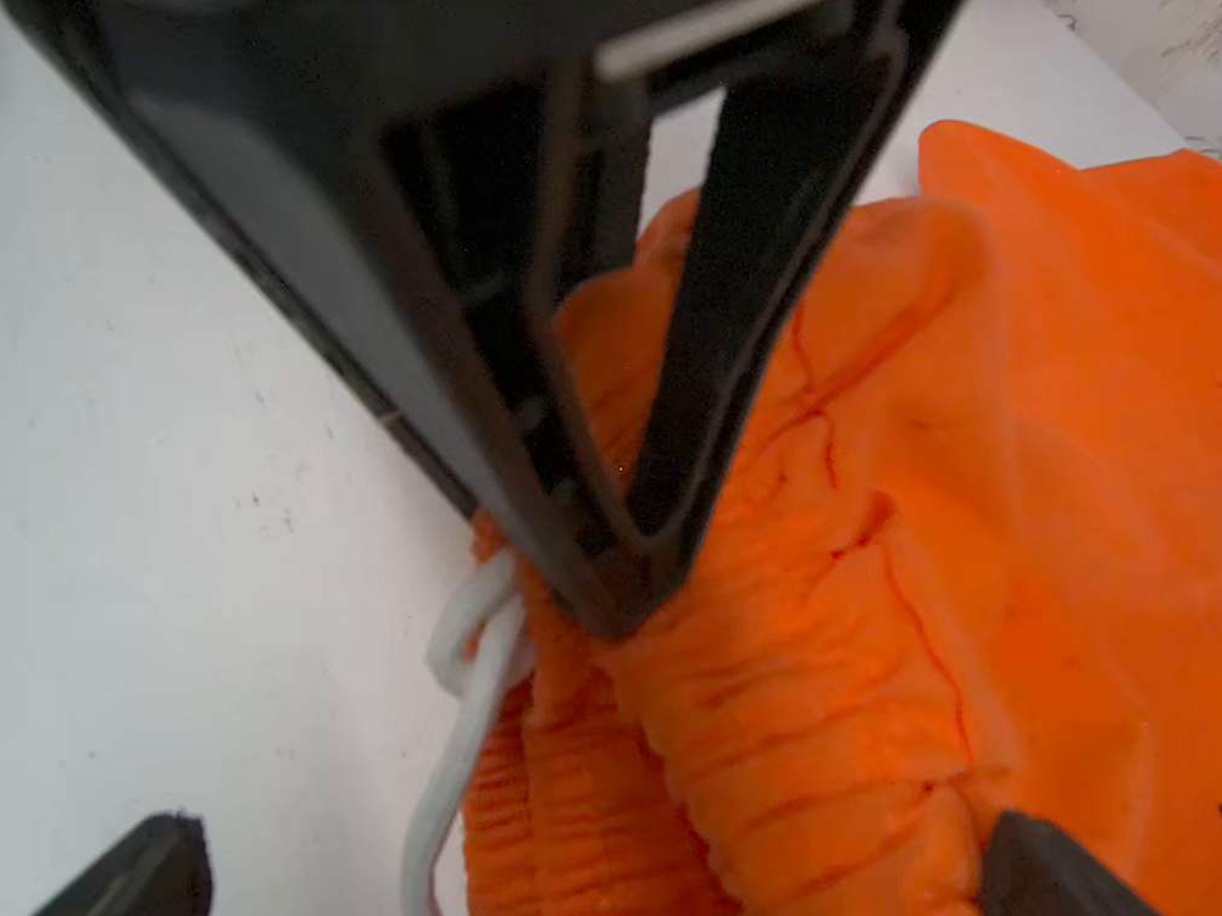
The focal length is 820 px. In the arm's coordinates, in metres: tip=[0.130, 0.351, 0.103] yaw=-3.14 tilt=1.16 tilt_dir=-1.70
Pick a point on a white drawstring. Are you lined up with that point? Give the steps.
White drawstring: pixel (488, 604)
Where the gripper would land if lowered vertically: (523, 904)
Error right in the picture ≈ -0.014 m
Error up in the picture ≈ 0.024 m
Picture right, in the arm's axes = (cos(yaw), sin(yaw)) = (cos(-3.14), sin(-3.14)) = (-1.000, -0.002)
Picture up, in the arm's axes = (-sin(yaw), cos(yaw)) = (0.002, -1.000)
Move = error right × picture right + error up × picture up = -0.014 × (-1.000, -0.002) + 0.024 × (0.002, -1.000) = (0.014, -0.024) m
Goal = tip + move = (0.130, 0.351) + (0.014, -0.024) = (0.144, 0.327) m
Length of the move = √(0.014² + (-0.024)²) = 0.028 m
Lined up (within 0.02 m)? 0.028 ≥ 0.02, so no
